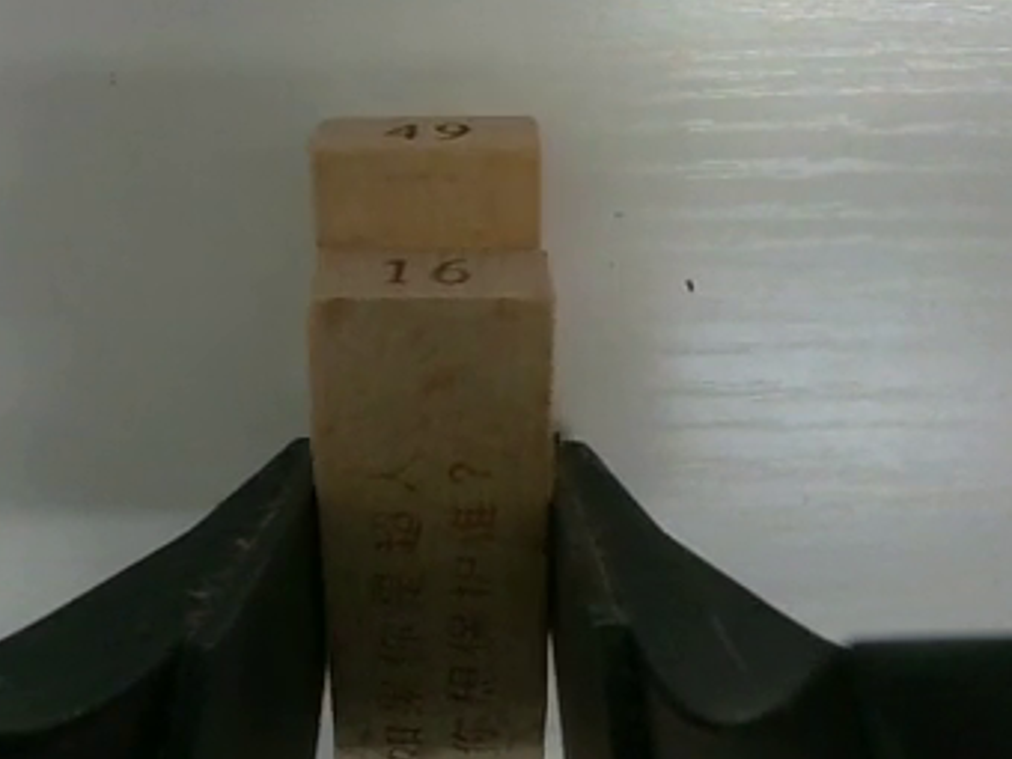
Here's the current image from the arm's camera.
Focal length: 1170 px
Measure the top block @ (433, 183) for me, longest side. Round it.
I'd put the top block @ (433, 183) at 1 inch.

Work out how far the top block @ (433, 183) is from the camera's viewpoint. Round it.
About 5 inches.

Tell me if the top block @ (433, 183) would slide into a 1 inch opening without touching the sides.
Yep.

